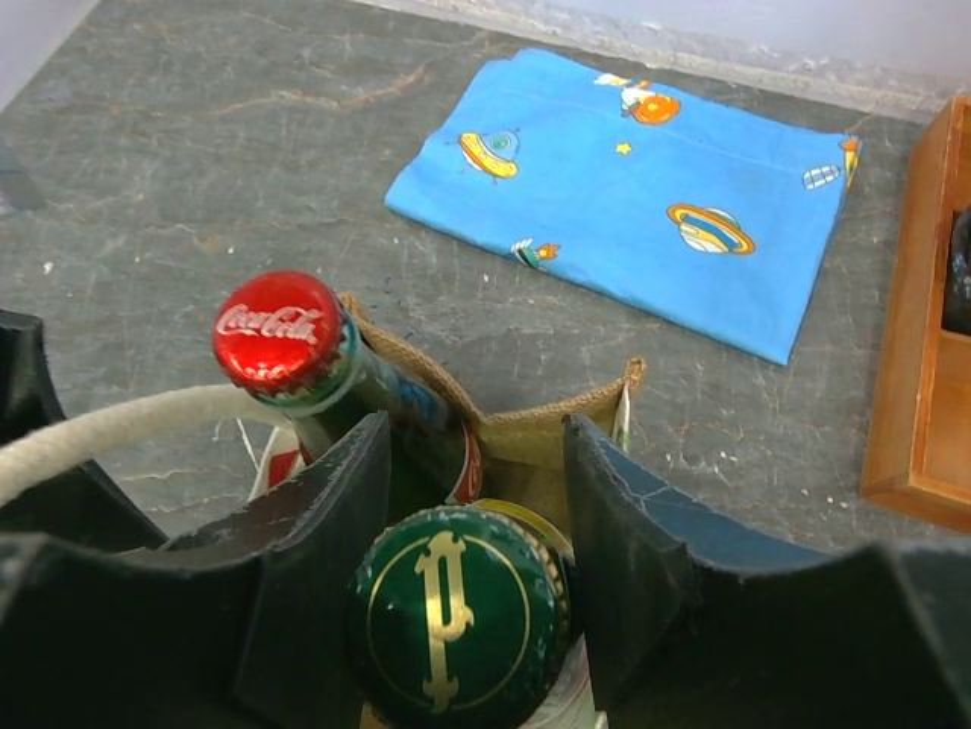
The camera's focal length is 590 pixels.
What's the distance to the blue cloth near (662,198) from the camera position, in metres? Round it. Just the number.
0.40
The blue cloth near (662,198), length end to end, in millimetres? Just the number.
282
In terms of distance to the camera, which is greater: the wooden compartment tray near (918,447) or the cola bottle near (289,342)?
wooden compartment tray
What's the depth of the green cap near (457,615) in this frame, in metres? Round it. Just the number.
0.09
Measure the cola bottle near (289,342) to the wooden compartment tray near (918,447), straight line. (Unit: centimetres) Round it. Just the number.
31
